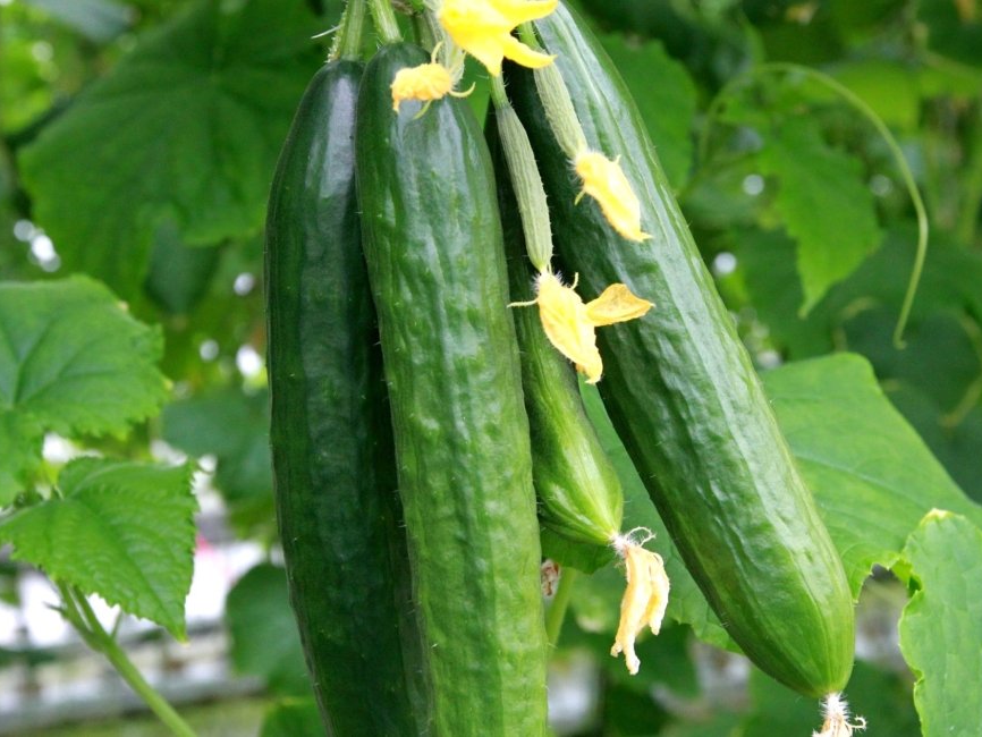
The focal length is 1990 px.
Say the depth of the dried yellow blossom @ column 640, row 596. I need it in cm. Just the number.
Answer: 56.4
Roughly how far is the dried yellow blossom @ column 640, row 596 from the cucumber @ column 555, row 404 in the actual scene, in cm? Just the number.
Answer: 6.4
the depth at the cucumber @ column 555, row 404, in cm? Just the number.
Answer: 58.8
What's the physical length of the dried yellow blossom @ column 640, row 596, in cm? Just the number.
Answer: 4.1
